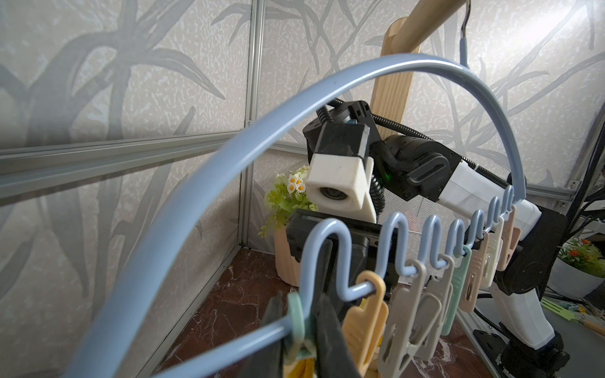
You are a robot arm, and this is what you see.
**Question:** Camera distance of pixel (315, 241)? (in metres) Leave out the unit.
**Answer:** 0.082

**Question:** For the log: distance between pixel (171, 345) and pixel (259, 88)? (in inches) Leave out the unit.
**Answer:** 26.7

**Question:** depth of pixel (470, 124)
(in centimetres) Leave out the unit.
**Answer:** 64.5

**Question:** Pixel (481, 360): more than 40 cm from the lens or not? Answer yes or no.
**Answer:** Yes.

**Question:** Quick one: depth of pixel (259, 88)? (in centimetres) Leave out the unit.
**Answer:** 69.5

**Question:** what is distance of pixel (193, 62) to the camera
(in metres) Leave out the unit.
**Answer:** 0.420

